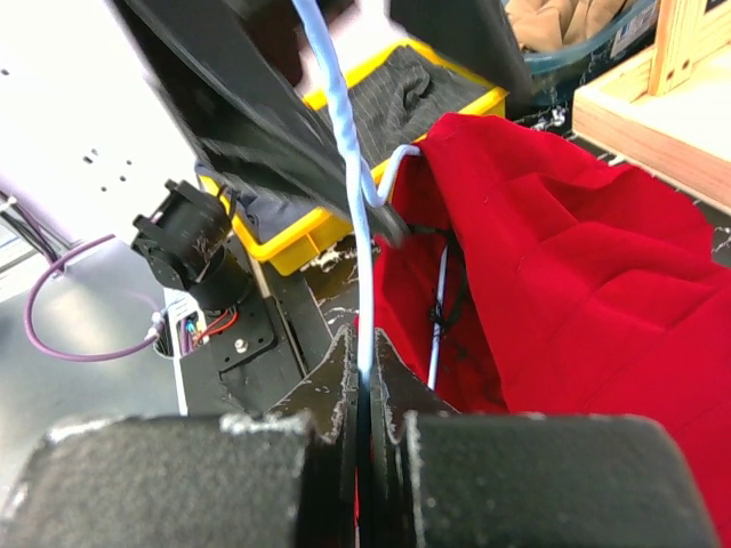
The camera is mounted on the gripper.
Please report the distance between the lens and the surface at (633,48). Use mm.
536
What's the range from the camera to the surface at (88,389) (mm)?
508
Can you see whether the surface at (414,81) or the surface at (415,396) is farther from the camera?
surface at (414,81)
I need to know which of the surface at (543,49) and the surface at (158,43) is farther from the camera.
surface at (543,49)
